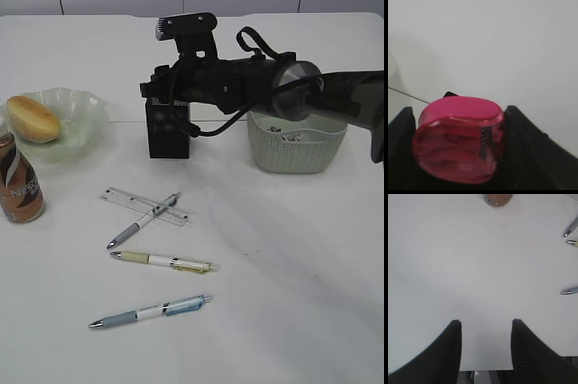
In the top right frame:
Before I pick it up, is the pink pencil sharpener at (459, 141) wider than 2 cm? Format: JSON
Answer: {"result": true}
